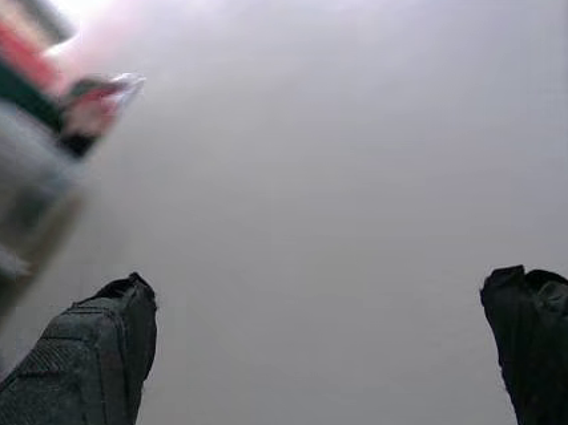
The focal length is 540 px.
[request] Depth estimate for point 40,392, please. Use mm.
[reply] 66
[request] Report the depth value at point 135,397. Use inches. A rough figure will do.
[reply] 4
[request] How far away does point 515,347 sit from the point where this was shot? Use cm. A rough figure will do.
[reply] 9
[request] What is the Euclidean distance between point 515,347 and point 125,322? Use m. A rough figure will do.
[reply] 0.07
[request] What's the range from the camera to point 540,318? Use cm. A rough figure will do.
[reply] 9
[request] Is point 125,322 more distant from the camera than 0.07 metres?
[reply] Yep
